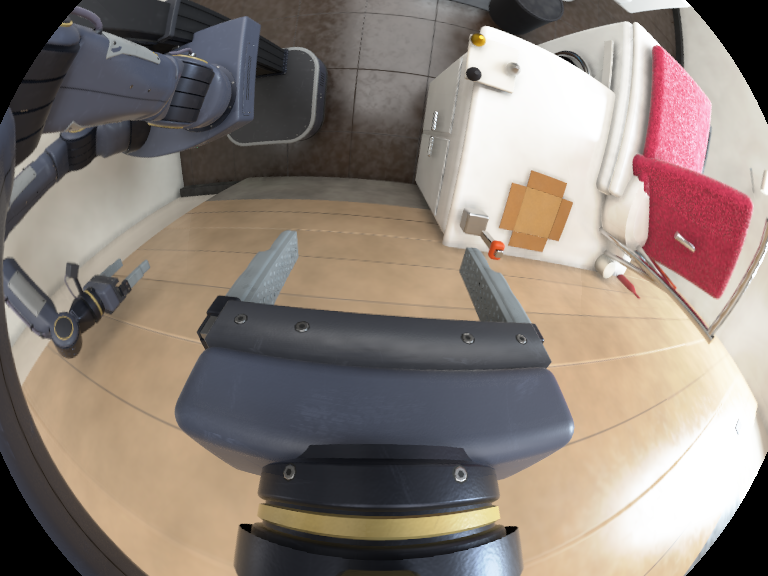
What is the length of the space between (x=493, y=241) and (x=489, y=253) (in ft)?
0.088

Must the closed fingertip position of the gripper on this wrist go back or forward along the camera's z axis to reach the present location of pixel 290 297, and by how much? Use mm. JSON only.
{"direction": "forward", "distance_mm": 294}

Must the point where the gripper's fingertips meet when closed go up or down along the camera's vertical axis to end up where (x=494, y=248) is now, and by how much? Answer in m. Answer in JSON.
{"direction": "up", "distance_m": 0.055}

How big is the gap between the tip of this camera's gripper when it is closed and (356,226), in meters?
0.616

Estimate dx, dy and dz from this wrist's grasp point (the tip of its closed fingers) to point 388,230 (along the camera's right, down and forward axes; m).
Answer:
(0.015, -0.150, 0.587)

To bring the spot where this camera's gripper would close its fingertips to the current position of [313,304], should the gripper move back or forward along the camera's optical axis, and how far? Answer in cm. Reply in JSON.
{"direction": "forward", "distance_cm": 28.6}

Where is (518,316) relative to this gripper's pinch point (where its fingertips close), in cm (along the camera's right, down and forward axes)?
(6.4, 3.8, -5.7)

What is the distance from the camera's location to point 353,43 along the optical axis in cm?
83.9

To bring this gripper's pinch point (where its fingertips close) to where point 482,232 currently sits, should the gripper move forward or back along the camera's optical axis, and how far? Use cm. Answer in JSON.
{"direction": "forward", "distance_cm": 37.1}

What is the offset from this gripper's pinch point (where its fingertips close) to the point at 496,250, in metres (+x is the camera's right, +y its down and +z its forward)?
(0.226, -0.050, 0.302)

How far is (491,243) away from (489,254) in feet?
0.076

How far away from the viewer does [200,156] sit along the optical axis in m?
1.141

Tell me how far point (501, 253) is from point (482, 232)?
9.1cm

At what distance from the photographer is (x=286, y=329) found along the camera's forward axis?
0.227 feet

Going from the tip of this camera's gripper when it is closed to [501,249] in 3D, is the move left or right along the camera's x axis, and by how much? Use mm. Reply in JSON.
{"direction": "right", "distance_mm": 239}

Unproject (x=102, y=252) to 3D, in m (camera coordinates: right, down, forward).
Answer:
(-1.321, -0.167, 0.631)

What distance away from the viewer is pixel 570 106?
0.425 meters

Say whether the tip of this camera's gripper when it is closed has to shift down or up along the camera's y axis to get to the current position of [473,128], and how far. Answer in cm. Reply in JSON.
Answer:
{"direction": "up", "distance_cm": 36.8}

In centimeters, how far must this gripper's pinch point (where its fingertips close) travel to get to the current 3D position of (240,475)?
28.9

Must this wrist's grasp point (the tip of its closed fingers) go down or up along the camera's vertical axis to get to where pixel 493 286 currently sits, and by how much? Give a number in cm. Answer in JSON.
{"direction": "down", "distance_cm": 2.4}
